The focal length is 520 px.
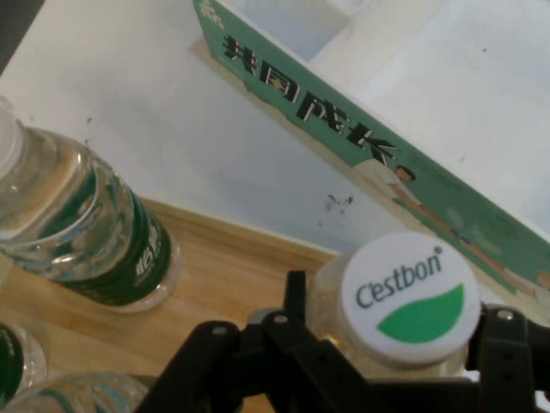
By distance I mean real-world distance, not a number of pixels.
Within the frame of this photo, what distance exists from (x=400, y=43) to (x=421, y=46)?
0.021 metres

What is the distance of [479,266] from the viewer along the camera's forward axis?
0.320 m

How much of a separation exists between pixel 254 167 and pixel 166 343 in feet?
0.439

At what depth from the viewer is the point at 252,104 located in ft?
1.285

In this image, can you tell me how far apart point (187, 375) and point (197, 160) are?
0.278 metres

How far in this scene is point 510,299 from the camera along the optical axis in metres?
0.314

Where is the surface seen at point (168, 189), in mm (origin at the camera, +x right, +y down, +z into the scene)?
(-77, -12, 373)

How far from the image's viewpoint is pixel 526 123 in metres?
0.360

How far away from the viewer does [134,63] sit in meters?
0.418

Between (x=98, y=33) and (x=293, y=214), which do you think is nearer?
(x=293, y=214)

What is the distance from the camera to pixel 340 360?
108mm

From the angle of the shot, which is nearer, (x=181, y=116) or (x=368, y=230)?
(x=368, y=230)

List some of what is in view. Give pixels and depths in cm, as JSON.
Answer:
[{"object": "tray", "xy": [232, 275], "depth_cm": 33.5}, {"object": "gripped bottle", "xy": [404, 301], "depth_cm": 13.4}]

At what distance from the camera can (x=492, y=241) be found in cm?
28.6

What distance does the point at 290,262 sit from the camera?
1.090ft

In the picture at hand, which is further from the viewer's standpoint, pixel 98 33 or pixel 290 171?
pixel 98 33

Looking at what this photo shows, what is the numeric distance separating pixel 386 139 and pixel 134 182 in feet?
0.613

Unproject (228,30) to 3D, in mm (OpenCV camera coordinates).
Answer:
(-31, -116, 346)
